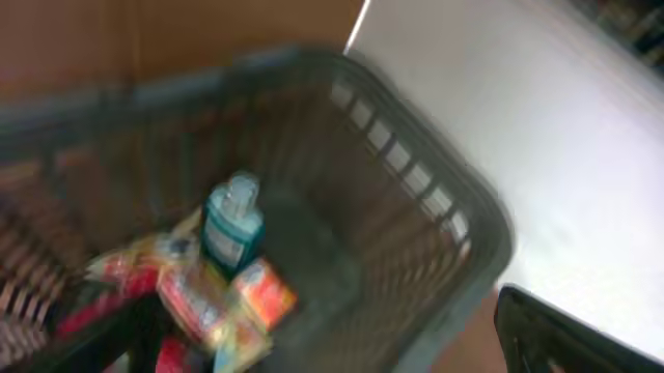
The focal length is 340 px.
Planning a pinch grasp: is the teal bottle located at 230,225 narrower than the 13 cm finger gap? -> Yes
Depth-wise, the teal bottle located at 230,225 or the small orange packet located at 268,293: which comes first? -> teal bottle
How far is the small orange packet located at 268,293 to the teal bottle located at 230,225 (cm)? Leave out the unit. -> 12.4
